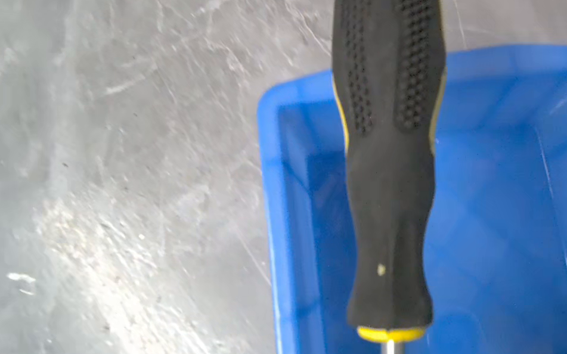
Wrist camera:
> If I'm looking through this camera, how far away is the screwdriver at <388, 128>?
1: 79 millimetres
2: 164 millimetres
1: 79 millimetres
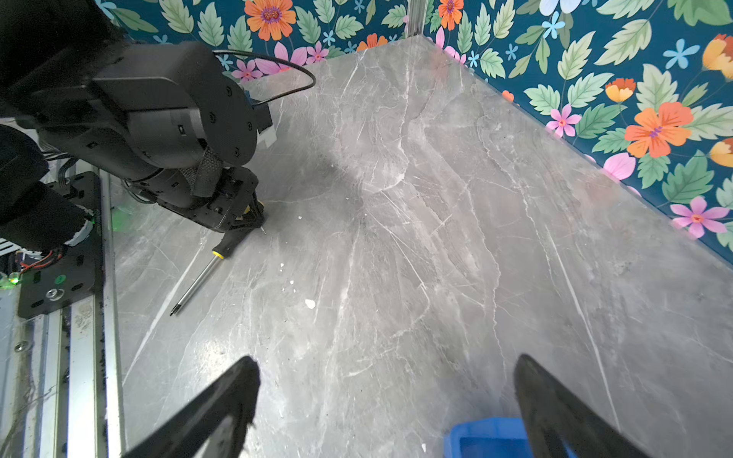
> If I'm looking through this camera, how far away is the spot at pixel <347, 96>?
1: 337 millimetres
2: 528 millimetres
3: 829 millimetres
2: 528 millimetres
